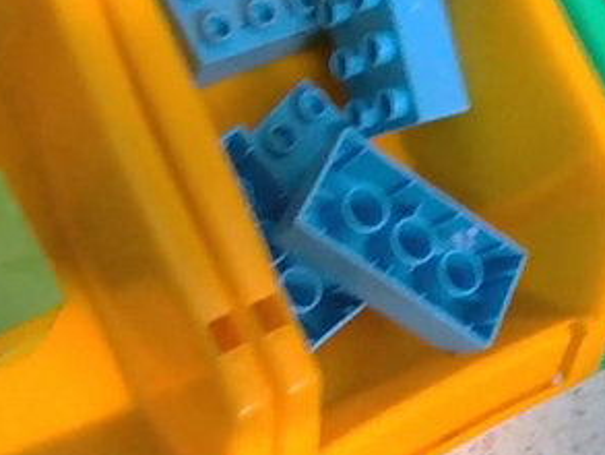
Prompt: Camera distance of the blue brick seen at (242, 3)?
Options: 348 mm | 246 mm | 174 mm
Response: 246 mm

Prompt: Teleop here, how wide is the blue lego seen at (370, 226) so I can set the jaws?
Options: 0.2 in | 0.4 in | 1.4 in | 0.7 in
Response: 1.4 in

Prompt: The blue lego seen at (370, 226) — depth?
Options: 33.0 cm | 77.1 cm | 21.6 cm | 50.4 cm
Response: 21.6 cm

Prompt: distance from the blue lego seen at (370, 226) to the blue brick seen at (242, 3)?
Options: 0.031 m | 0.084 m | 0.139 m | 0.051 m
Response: 0.084 m

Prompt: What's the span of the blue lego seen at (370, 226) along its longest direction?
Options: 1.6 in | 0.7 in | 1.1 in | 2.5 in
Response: 2.5 in

